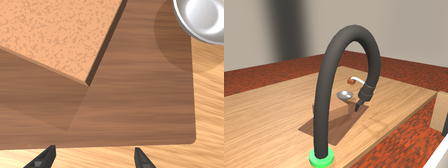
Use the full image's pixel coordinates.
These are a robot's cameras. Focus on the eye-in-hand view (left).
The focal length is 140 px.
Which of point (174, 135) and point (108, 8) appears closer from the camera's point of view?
point (108, 8)

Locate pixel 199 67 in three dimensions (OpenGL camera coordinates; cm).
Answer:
(11.7, 2.2, -19.0)

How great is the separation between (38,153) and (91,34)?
0.469ft

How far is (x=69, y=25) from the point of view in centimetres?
12.0

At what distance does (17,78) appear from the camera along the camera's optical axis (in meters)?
0.17

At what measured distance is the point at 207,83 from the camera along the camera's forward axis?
0.19 meters

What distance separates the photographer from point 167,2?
194mm

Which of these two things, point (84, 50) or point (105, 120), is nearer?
point (84, 50)

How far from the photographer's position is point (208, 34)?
7.46 inches

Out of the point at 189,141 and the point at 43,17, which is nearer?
the point at 43,17

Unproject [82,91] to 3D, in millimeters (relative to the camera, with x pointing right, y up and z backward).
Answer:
(-35, -9, -172)

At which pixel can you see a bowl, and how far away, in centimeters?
(201, 19), 19.2 centimeters

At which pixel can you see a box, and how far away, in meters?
(60, 33), 0.118 meters

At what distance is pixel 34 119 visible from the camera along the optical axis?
0.16 meters

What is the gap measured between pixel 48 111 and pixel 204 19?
9.17 inches

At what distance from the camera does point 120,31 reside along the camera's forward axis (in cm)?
18.4

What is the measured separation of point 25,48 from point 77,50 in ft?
0.13

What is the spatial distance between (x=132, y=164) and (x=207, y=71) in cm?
15.4

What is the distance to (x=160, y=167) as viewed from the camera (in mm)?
173
